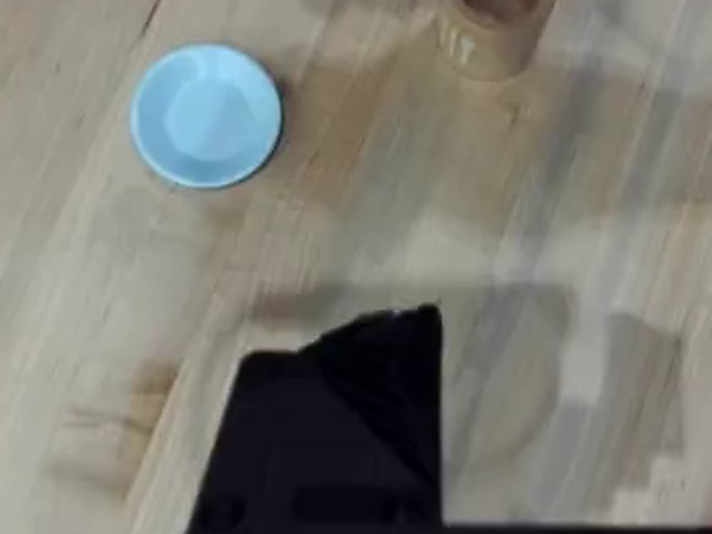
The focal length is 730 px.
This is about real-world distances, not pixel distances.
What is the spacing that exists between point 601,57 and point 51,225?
1.044 feet

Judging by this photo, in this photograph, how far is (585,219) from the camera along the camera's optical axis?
0.397 m

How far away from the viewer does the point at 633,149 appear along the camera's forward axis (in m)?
0.401

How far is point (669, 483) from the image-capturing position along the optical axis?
0.376 meters

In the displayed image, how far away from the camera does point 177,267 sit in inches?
15.99

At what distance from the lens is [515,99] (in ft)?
1.338

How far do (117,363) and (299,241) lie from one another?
11.4 cm

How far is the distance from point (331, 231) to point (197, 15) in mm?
144

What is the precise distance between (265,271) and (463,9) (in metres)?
0.170

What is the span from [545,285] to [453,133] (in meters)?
0.100

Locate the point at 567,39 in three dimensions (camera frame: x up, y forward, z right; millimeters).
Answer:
(132, 411, 122)

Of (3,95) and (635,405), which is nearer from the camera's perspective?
(635,405)

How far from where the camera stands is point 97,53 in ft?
1.390

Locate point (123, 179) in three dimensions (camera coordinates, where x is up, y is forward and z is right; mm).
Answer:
(47, 414, -124)

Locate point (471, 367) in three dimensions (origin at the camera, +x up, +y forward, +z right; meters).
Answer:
(-0.054, 0.390, 0.063)

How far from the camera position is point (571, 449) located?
1.252 ft

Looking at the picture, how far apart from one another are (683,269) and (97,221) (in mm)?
322

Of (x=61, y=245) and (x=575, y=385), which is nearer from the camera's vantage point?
(x=575, y=385)

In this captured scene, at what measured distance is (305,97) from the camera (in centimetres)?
41.4

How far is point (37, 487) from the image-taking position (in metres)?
0.395
